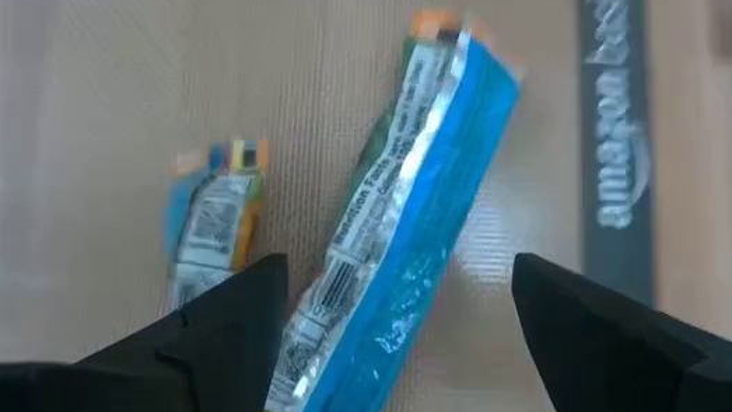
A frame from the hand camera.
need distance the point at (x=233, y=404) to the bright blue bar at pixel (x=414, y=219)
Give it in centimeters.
7.1 cm
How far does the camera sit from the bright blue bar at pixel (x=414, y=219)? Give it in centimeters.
12.8 cm
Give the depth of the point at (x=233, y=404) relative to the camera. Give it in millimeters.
73 mm
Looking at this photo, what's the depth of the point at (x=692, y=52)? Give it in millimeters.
160 mm
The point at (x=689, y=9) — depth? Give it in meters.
0.162 m
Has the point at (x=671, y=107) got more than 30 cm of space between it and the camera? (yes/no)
no
